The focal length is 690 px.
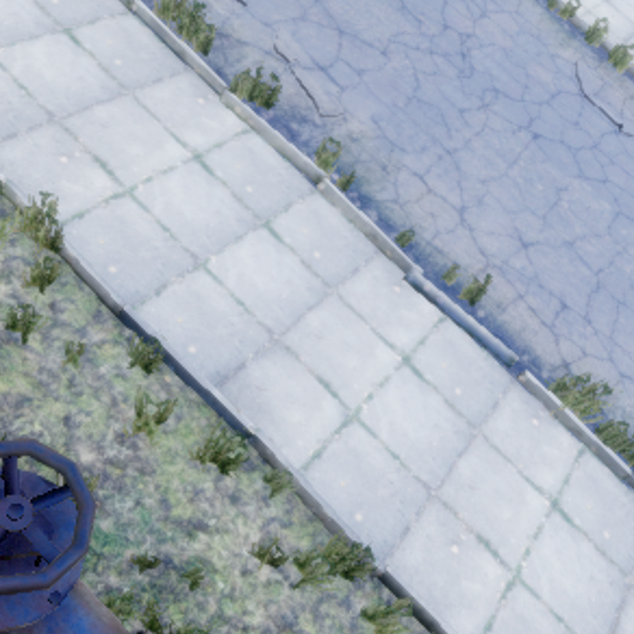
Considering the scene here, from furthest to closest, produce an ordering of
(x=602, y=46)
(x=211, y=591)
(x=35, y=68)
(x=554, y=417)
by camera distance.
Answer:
(x=602, y=46) > (x=554, y=417) > (x=35, y=68) > (x=211, y=591)

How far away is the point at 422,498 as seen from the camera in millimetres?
6174

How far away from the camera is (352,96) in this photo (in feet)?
30.7

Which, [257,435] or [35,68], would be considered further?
[35,68]

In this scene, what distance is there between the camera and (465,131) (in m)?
10.2

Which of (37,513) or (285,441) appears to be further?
(285,441)

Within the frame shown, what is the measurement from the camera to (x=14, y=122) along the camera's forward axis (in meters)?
6.42

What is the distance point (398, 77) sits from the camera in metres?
10.2

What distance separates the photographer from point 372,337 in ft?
23.1

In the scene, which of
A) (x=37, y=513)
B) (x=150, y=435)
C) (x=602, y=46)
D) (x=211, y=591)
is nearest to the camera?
(x=37, y=513)

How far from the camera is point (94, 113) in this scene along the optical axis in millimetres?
6989

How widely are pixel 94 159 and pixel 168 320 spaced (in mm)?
1864

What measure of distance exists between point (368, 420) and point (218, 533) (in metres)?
1.92

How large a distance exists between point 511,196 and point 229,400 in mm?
5705

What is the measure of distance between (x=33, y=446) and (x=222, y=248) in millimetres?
4154

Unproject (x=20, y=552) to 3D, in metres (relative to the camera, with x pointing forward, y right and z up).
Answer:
(2.69, -1.24, -0.98)

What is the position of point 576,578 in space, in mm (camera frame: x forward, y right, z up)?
(6493, 2367, -2447)

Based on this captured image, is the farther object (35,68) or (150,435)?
(35,68)

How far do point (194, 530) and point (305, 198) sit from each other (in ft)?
13.3

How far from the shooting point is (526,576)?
20.4ft

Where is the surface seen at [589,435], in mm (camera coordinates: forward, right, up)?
(7521, 2805, -1280)

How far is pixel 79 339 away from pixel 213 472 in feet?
4.99

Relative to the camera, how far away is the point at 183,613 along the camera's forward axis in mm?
4589
